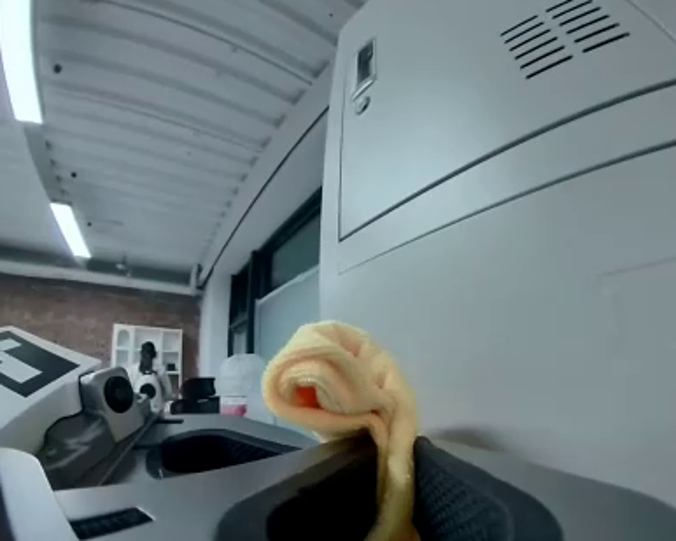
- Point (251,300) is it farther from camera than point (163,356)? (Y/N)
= N.
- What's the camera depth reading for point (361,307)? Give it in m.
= 0.19
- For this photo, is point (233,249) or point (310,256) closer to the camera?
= point (310,256)
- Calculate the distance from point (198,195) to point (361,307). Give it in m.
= 2.89
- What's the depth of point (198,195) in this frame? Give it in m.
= 2.59
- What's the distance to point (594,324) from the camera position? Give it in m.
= 0.07
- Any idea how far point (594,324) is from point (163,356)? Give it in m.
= 4.67
